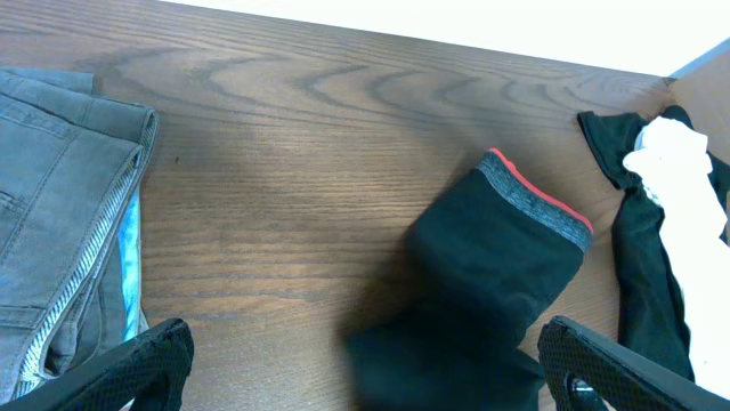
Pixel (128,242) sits 288 millimetres from the camera.
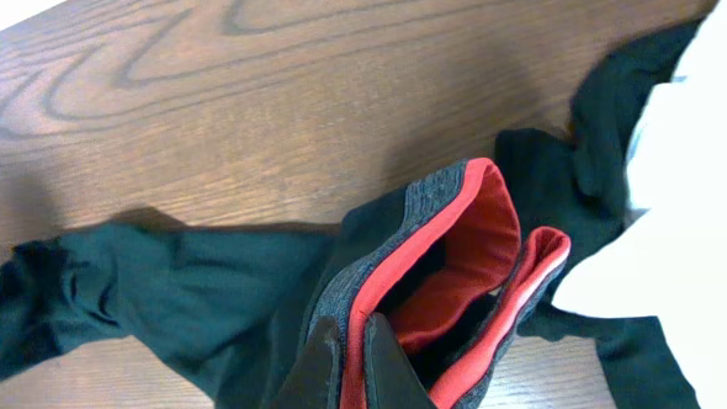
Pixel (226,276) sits 359 millimetres from the camera.
